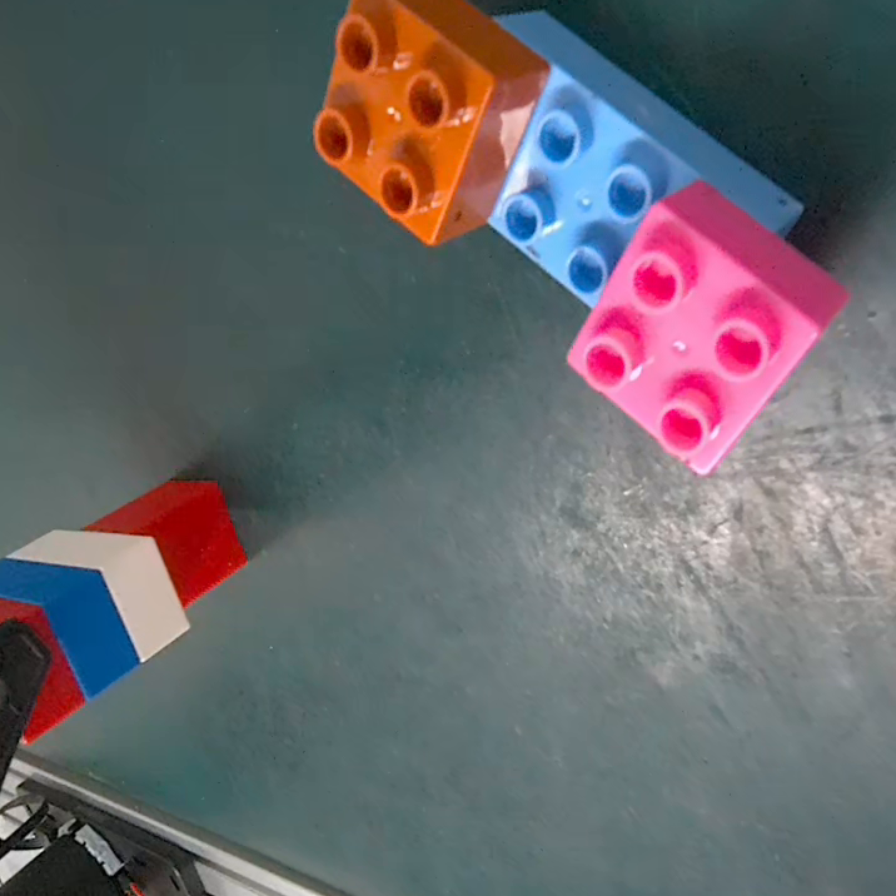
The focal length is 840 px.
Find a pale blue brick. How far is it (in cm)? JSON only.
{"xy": [590, 183], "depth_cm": 15.7}
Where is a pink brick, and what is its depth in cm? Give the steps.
Position in the image: (703, 322)
Edges: (618, 261), (780, 389)
Size in the image = sqrt((780 - 618)^2 + (389 - 261)^2) = 206 px
Actual size: about 3.1 cm
Distance from the camera = focal length * actual size / size in the image = 840 * 3.1 / 206 = 12.6 cm
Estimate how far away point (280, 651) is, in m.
0.323
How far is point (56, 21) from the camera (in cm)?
25.3
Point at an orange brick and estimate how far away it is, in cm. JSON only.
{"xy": [421, 105], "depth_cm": 14.6}
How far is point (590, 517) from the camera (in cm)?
21.3
